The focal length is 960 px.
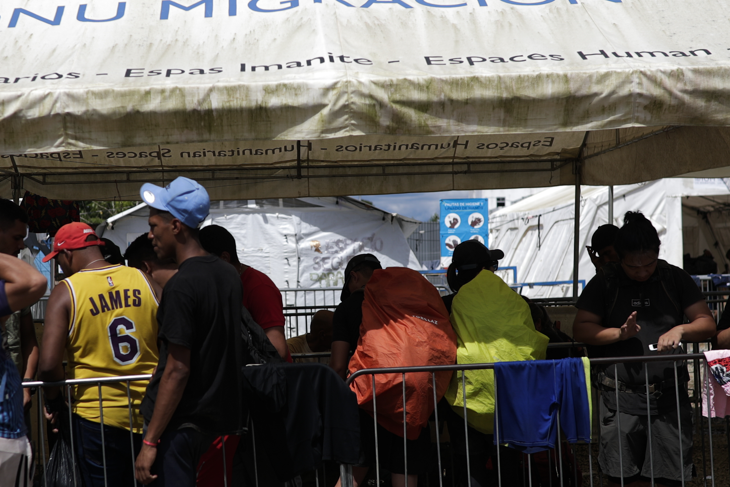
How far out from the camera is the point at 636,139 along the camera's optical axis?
8.10 m

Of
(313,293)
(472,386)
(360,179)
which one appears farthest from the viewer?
(313,293)

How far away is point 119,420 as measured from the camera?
4406 millimetres

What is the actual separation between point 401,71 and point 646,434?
88.2 inches

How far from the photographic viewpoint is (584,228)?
61.5 ft

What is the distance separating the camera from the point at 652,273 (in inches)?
207

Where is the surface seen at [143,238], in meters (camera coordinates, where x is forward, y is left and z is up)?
(5.19, 1.21, 0.03)

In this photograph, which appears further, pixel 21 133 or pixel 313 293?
pixel 313 293

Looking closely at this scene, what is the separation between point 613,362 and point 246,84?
7.48 feet

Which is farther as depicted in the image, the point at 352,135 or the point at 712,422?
the point at 712,422

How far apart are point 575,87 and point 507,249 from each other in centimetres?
1654

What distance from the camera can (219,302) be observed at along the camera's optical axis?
13.3 feet

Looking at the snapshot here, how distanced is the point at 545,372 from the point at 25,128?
287 centimetres

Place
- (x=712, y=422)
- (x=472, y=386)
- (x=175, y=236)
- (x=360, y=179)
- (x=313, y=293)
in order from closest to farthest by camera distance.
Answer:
1. (x=175, y=236)
2. (x=472, y=386)
3. (x=712, y=422)
4. (x=360, y=179)
5. (x=313, y=293)

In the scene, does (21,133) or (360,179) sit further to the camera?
(360,179)

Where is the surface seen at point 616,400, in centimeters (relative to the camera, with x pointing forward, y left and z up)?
(509, -129, -81)

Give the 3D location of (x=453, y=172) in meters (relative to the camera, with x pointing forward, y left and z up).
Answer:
(9.27, -0.83, 0.67)

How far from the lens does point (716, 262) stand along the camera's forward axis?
21.2m

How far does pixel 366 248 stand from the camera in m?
22.5

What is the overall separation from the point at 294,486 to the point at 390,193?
4.42m

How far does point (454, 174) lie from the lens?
9297mm

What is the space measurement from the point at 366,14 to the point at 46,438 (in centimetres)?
352

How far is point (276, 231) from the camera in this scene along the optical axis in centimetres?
2252
